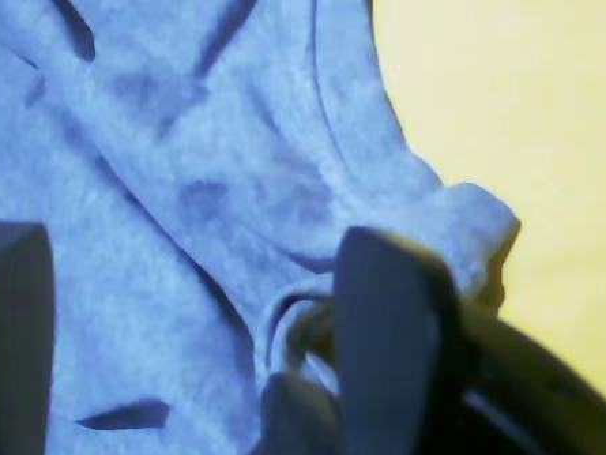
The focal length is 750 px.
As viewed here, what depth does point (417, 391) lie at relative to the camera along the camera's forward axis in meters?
0.084

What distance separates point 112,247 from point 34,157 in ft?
0.171

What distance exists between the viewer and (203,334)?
22.5cm

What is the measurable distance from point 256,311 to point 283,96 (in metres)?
0.068

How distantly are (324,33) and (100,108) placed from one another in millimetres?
75

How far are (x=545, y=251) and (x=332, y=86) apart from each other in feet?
0.254

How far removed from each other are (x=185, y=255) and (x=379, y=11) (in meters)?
0.094

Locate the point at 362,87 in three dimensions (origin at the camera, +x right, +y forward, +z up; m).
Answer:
(0.016, 0.233, 0.040)

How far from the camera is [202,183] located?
225mm

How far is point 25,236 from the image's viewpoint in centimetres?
9.3

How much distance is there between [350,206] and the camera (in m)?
0.221

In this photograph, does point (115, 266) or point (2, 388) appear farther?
point (115, 266)

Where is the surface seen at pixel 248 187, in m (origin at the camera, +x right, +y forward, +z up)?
(-0.017, 0.222, 0.011)

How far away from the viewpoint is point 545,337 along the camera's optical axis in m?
0.204

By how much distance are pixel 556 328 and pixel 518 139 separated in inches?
2.08

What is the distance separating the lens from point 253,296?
218 millimetres

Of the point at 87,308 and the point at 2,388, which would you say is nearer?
the point at 2,388

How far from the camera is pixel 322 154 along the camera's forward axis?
0.229 m

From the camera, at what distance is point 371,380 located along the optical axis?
9.9 cm

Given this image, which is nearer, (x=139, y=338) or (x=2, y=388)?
(x=2, y=388)

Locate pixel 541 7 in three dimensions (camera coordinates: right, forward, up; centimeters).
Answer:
(6.4, 22.8, 6.0)
